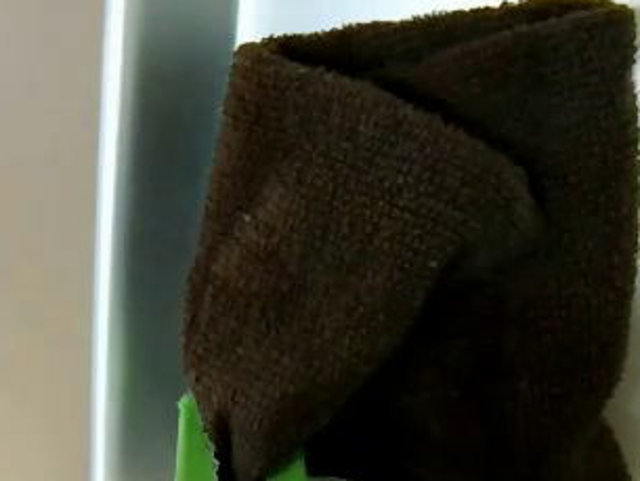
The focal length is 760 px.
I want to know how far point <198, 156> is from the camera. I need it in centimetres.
It's roughly 16.3 centimetres from the lens.
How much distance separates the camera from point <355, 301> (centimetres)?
11.7 centimetres or so.
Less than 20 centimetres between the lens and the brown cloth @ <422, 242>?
Yes.
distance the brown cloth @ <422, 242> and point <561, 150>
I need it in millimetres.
approx 30 millimetres
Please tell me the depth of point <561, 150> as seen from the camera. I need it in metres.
Point <561, 150> sits about 0.124 metres away.
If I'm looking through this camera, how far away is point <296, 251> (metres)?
It's about 0.119 metres away.
